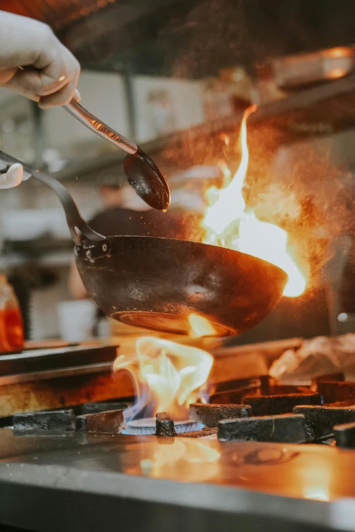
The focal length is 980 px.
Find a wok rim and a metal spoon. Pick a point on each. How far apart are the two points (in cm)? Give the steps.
Wok rim: at (200, 244), depth ≈ 127.7 cm
Metal spoon: at (132, 162), depth ≈ 142.2 cm
Offset in the image plane ≈ 15.6 cm
Depth offset = 142.2 - 127.7 = 14.5 cm
Straight-line distance = √(offset in the image plane² + depth offset²) = √(15.6² + 14.5²) = 21.3 cm
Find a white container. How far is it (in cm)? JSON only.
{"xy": [76, 320], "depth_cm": 269.2}
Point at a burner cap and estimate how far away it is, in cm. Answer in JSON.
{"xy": [150, 426], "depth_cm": 130.3}
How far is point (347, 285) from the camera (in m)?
1.576
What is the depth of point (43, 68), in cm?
118.3
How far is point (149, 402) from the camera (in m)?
1.444
